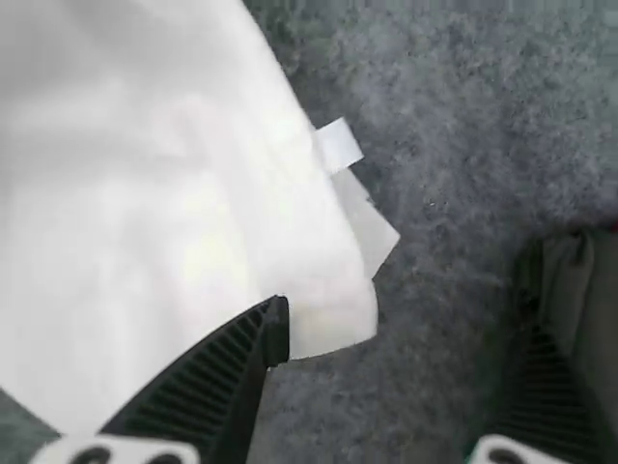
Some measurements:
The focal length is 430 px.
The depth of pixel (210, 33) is 142 millimeters.
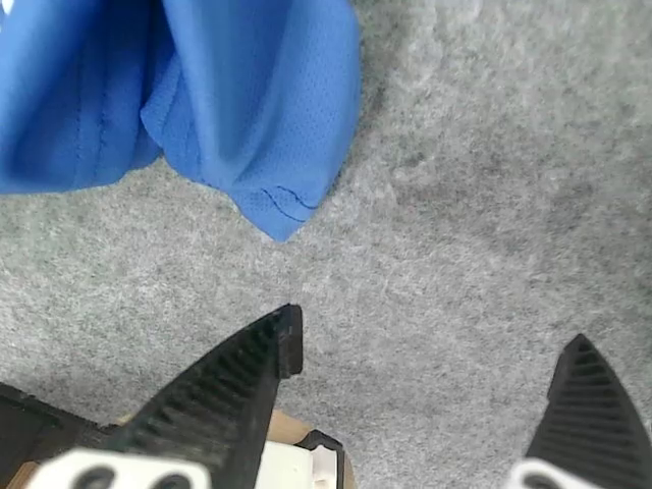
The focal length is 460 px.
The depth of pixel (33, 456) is 219 millimeters.
